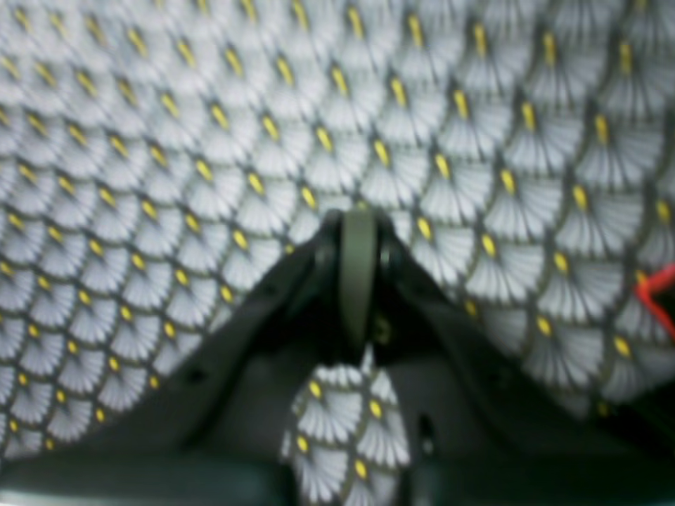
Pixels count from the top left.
From the lens, point (590,345) is about 14.2 cm away.
From the lens, point (548,405) is about 5.6 cm away.
From the lens, point (321,33) is about 17.4 cm away.
From the lens, point (74,222) is about 21.3 cm away.
From the lens, point (633,173) is about 13.9 cm away.
From the lens, point (101,149) is about 20.8 cm away.
